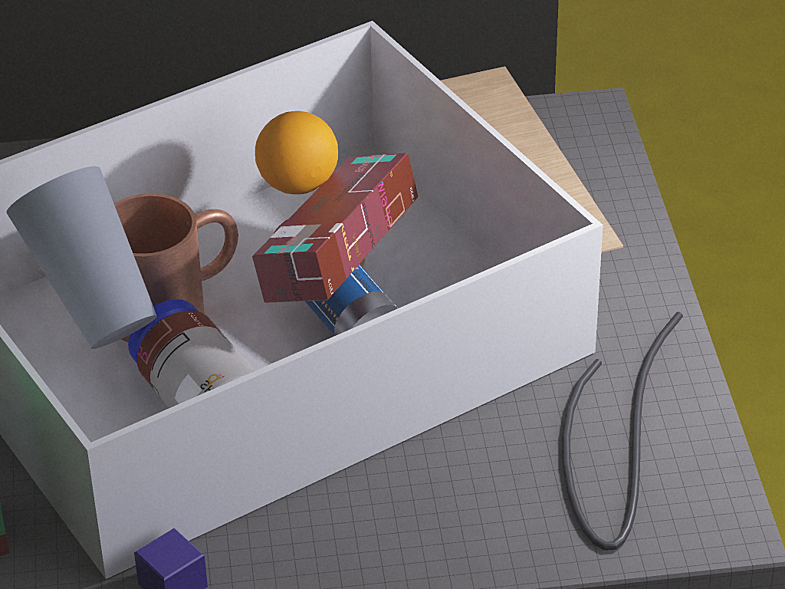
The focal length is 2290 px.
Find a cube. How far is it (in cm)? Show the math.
Location: (170, 564)
Edges: (136, 563), (203, 556)
Apparent size = √((203 − 136)² + (563 − 556)²) = 67 px
Physical size ≈ 4.5 cm
Depth = focal length × physical size ÷ apparent size = 2290 × 4.5 ÷ 67 = 153.8 cm
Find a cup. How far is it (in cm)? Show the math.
Location: (85, 255)
Edges: (48, 181), (126, 336)
Apparent size = √((126 − 48)² + (336 − 181)²) = 174 px
Physical size ≈ 12.0 cm
Depth = focal length × physical size ÷ apparent size = 2290 × 12.0 ÷ 174 = 157.9 cm
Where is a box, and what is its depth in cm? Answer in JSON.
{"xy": [335, 228], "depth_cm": 158.4}
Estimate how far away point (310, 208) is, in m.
1.633
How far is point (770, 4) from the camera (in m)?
3.597
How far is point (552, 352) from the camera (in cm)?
163.9
